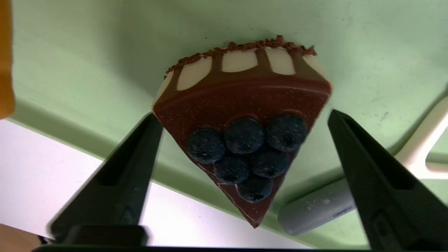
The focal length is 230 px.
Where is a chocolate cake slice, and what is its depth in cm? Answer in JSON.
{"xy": [245, 129], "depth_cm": 8.6}
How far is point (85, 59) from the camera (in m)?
0.122
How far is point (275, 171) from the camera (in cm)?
9.5
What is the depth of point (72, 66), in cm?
12.5
